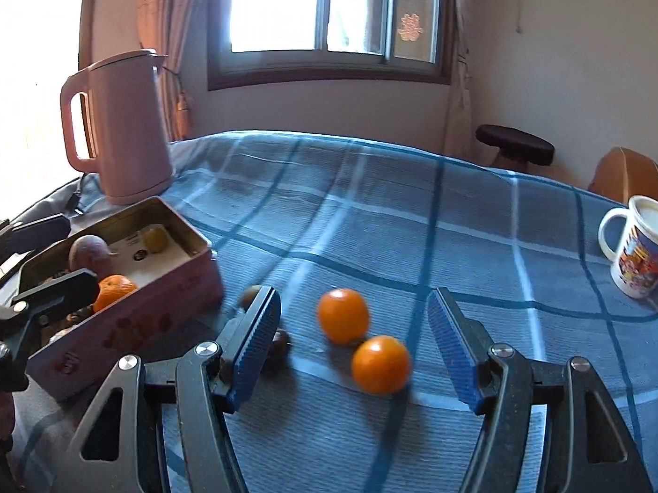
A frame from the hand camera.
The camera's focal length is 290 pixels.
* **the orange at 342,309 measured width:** 3 cm
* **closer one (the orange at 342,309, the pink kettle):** the orange
